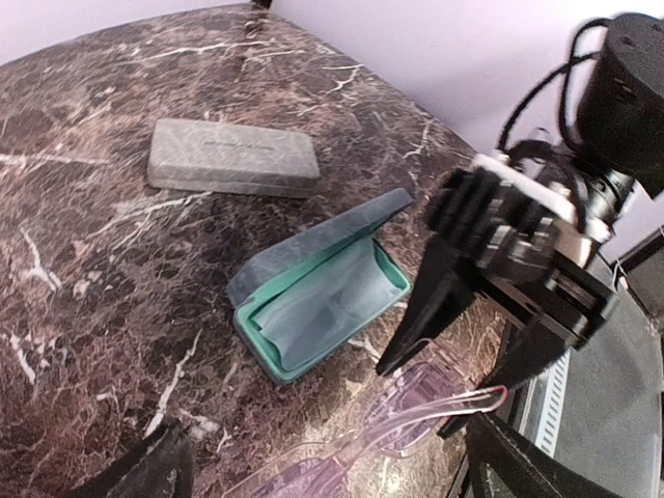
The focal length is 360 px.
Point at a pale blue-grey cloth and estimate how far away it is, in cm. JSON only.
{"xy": [312, 312], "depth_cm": 27.6}
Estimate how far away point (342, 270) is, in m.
0.307
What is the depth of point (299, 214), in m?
0.345
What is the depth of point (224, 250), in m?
0.290
